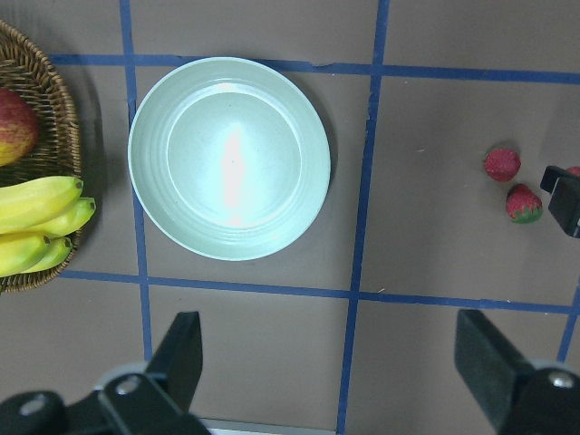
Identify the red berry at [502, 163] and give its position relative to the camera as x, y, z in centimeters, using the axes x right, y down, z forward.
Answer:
[19.0, -4.9, 39.3]
